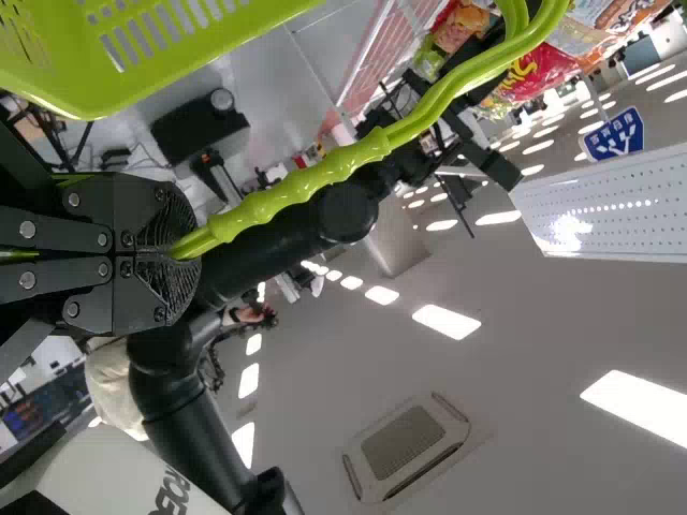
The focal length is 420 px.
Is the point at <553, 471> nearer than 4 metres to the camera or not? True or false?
True
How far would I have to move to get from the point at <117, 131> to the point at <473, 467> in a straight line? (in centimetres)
Roughly 284.2 centimetres
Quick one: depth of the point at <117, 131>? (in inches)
Roughly 100.9 inches
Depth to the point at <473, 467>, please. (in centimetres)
Roughly 225.8 centimetres
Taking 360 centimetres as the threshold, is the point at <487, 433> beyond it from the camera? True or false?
False
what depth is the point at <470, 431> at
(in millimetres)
Roughly 2512 millimetres
